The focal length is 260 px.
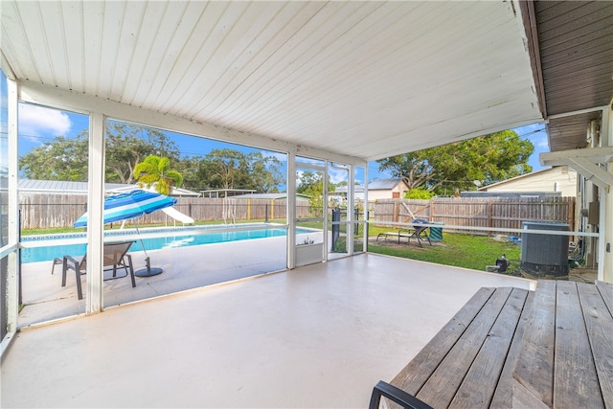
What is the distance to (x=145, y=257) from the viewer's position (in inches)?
218

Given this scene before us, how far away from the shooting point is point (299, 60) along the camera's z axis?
2178mm

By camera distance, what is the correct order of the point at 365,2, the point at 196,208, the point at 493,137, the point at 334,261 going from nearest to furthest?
1. the point at 365,2
2. the point at 196,208
3. the point at 334,261
4. the point at 493,137

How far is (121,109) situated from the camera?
9.82 feet

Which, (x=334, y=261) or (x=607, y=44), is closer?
(x=607, y=44)

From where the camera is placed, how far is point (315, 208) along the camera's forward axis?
5391mm

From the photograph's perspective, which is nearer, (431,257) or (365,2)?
(365,2)

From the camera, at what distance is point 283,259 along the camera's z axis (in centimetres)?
580

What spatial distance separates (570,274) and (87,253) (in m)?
7.11

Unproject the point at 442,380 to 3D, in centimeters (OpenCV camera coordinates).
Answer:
(61, 79, 117)

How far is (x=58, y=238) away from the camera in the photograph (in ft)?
9.49

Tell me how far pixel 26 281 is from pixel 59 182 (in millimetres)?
1828

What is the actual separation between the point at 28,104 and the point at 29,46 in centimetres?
99

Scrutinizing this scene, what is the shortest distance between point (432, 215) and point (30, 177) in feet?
25.7

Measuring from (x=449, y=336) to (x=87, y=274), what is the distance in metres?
3.48

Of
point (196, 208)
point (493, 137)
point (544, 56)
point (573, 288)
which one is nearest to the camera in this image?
point (573, 288)

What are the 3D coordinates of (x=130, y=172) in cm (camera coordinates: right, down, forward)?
(-252, -45, 372)

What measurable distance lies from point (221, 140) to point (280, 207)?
5.46 ft

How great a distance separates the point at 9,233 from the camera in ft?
7.82

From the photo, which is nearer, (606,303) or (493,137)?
(606,303)

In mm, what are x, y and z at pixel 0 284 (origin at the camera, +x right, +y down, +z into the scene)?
(-2580, 670, 2188)

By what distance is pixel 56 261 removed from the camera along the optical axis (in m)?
3.52

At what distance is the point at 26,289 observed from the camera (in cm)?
331
